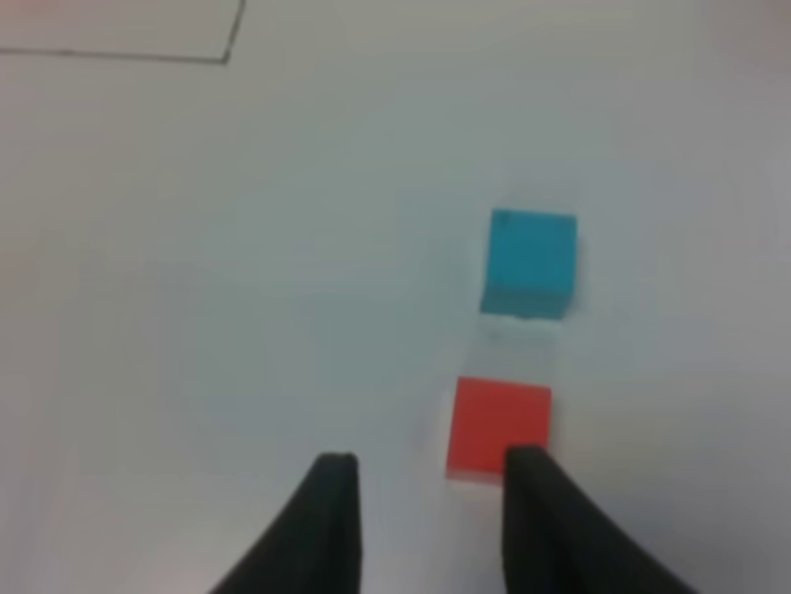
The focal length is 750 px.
Taken left-right from the claw, the blue cube located at (532,260) is located 6.4 centimetres to the right.
The gripper's remaining advance to be level with the red cube located at (497,425) is 16.3 centimetres.
From the hand's current position, the red cube located at (497,425) is to the right.
